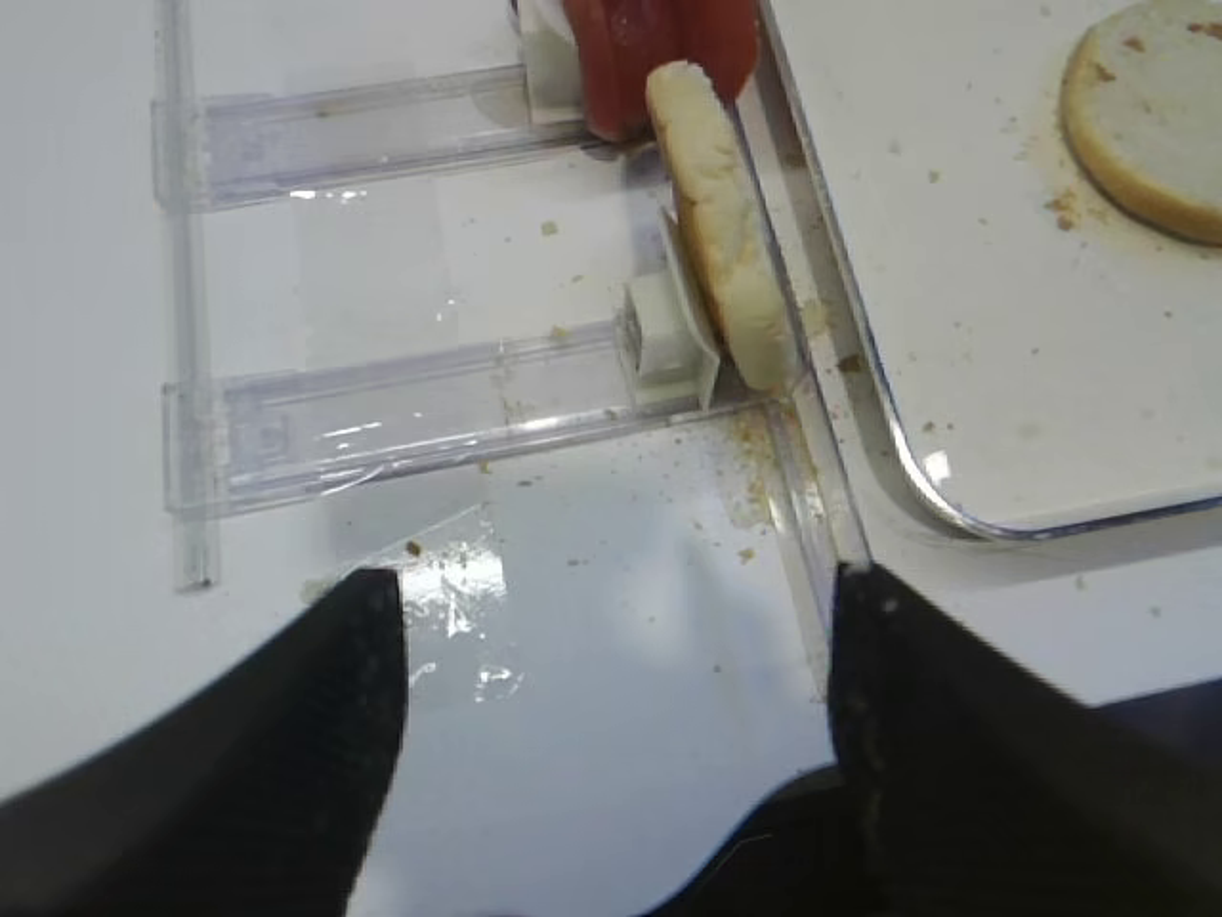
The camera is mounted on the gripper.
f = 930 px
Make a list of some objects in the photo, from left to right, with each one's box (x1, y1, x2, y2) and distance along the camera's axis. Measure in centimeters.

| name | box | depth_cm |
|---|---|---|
| red tomato slice | [563, 0, 758, 141] | 26.6 |
| bread slice | [647, 61, 794, 392] | 20.2 |
| white tray | [768, 0, 1222, 537] | 28.4 |
| bread slice | [1062, 0, 1222, 245] | 30.5 |

